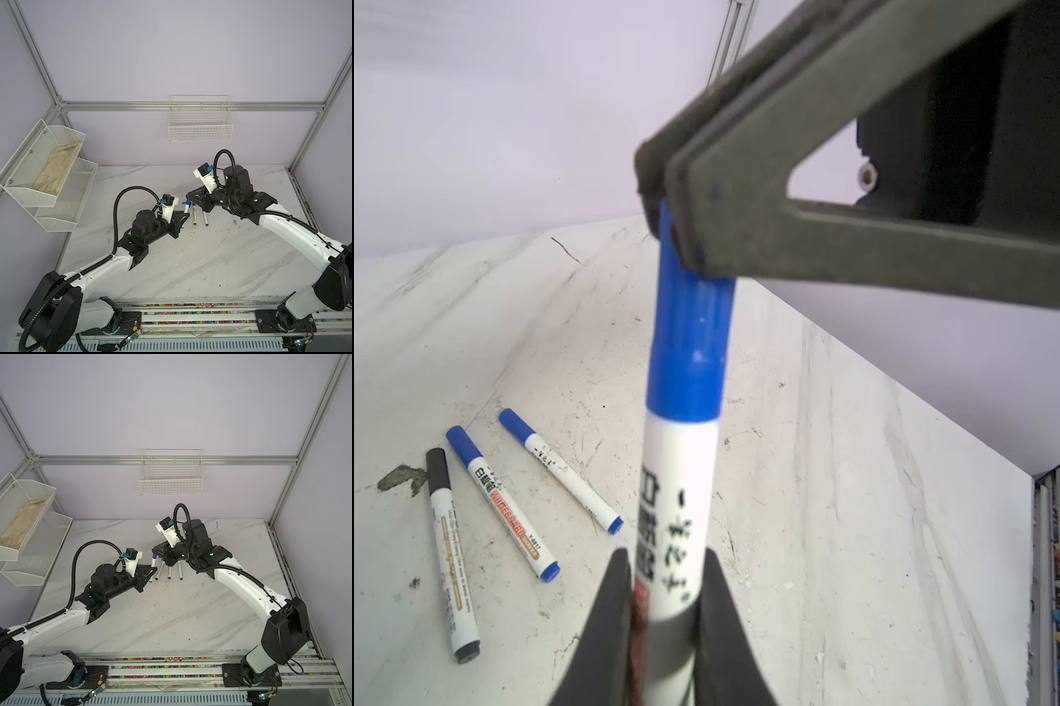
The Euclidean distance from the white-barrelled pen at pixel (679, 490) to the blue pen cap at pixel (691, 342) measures 0.023 meters.
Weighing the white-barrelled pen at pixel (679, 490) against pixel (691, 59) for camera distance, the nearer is the white-barrelled pen at pixel (679, 490).
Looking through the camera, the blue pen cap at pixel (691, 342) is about 0.066 meters away.
